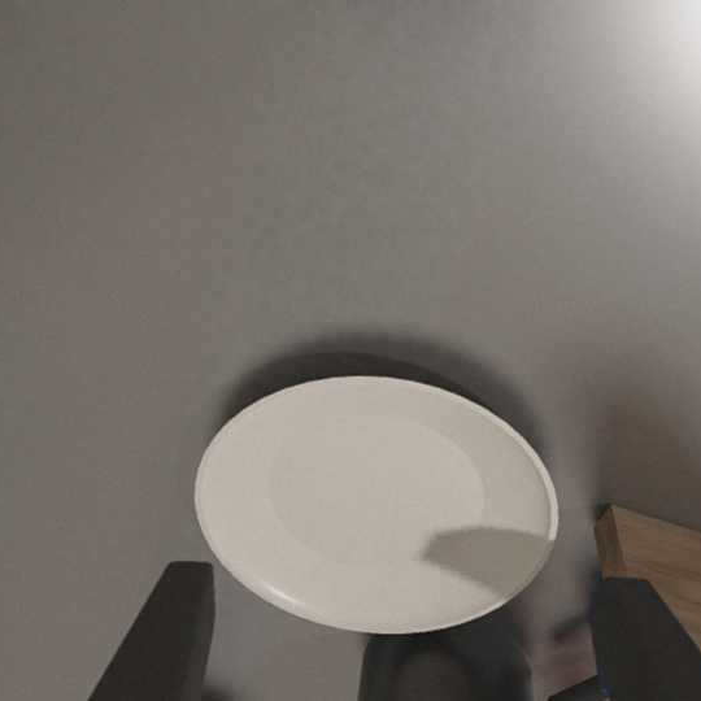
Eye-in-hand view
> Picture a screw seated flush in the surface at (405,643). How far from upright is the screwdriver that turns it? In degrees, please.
88°
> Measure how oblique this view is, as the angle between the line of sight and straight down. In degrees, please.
36°
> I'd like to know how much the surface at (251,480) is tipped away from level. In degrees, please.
20°
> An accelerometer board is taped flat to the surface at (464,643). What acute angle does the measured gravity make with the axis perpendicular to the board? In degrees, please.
88°
